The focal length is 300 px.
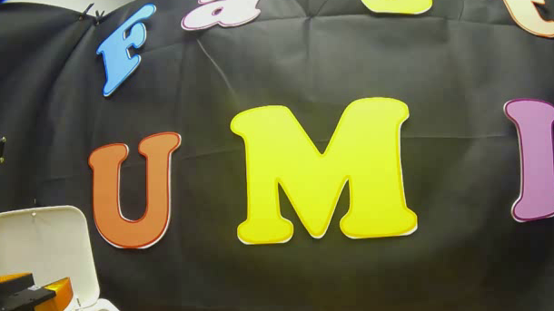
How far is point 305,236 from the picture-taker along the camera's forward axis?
535mm

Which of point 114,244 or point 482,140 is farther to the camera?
point 114,244

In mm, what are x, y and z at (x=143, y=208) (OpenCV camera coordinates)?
(-339, 128, 666)

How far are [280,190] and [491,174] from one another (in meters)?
0.426

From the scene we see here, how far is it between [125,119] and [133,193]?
238 mm

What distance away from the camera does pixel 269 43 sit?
673 millimetres

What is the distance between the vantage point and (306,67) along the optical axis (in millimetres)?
621

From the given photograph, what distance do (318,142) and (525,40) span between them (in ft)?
2.038

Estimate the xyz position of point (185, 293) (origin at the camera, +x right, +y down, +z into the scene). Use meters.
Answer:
(-0.233, 0.345, 0.593)

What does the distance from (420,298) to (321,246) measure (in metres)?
0.245

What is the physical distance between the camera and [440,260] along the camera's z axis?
0.460 m

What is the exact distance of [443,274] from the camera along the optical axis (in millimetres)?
458

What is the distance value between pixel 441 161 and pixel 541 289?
1.434ft

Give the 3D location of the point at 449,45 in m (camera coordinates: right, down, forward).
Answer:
(0.365, -0.315, 0.551)

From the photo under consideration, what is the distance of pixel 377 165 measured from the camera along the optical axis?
0.518m

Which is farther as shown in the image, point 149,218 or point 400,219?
point 149,218

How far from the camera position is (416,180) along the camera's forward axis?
49.8 cm

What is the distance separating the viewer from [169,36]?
776 mm

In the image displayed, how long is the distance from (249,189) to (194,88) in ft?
1.086

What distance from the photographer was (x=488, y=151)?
0.471 meters

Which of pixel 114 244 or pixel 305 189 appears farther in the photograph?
pixel 114 244
